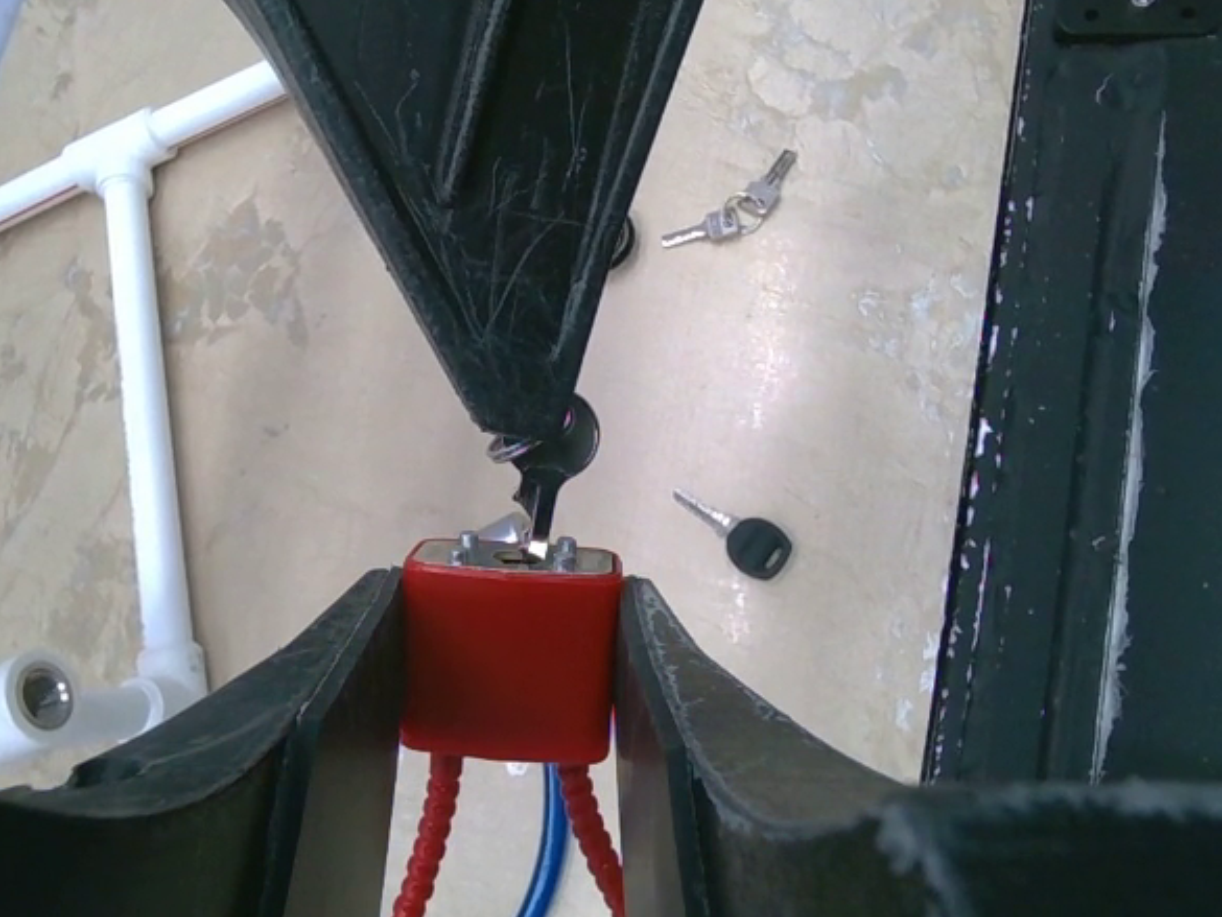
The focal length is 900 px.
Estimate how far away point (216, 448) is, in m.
0.530
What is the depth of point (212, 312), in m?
0.556
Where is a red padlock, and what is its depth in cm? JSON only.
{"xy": [510, 615], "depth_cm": 13.1}
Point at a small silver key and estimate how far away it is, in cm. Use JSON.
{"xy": [763, 191], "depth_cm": 46.7}
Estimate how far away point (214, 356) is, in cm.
54.7
